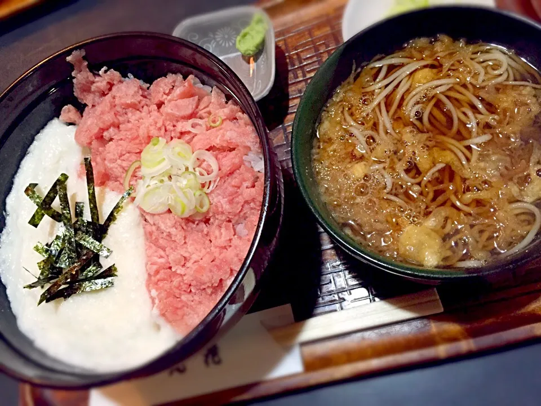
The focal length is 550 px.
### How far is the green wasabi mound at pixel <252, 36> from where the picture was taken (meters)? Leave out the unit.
0.353

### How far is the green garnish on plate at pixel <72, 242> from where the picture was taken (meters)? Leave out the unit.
0.284

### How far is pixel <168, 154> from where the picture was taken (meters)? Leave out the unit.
0.279

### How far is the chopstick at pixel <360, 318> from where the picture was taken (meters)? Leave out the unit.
0.284

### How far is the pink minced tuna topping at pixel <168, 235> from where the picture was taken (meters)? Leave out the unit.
0.277

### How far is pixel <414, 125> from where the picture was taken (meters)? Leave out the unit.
0.298

